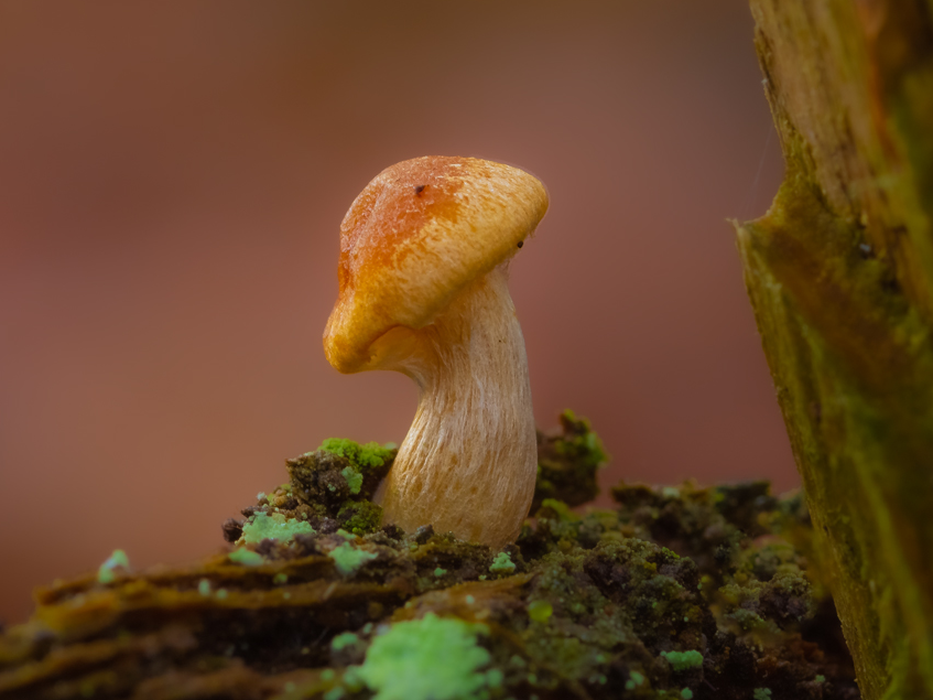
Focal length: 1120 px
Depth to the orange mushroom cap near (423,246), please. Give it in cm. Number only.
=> 7.4
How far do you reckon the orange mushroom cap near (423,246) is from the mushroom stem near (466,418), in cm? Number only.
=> 1.5
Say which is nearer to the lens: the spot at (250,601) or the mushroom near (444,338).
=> spot at (250,601)
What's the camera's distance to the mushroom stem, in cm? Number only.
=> 8.1
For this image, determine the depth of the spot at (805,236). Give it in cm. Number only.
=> 6.3
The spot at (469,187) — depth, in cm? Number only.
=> 7.7
